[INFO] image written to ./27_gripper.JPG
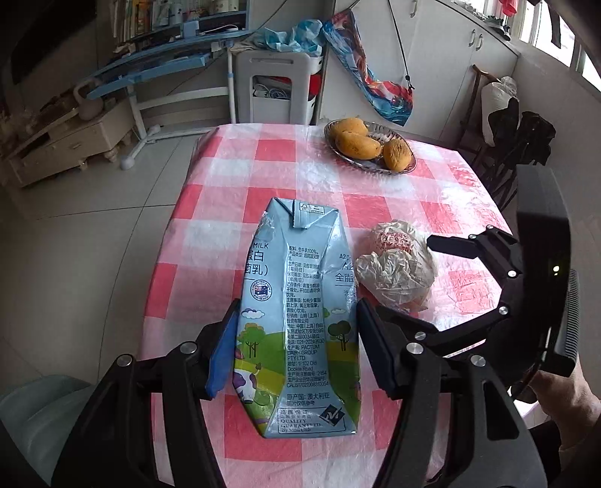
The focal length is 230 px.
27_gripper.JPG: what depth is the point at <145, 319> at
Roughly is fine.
Roughly 16 centimetres.

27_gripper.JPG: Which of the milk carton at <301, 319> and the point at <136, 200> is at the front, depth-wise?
That's the milk carton at <301, 319>.

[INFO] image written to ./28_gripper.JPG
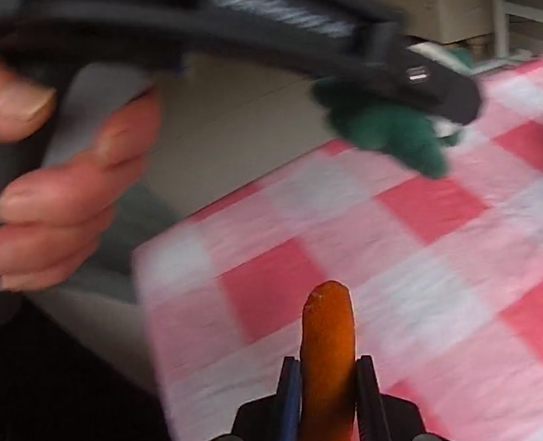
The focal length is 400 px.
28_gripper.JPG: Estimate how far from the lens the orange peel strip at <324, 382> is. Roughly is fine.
It's 10 centimetres away.

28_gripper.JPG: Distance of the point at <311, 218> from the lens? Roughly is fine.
It's 26 centimetres away.

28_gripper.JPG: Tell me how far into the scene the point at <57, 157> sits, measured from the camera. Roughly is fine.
Somewhere near 11 centimetres.

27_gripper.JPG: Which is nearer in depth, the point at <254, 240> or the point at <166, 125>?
The point at <254, 240>, I think.

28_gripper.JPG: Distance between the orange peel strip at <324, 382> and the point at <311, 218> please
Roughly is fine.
roughly 16 centimetres

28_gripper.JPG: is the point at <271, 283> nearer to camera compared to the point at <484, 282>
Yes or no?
no

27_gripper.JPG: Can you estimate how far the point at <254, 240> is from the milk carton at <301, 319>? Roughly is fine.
Estimated: 5 centimetres.

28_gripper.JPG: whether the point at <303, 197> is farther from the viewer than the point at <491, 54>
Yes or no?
no

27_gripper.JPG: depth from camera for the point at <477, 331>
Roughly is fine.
Depth: 10 centimetres.

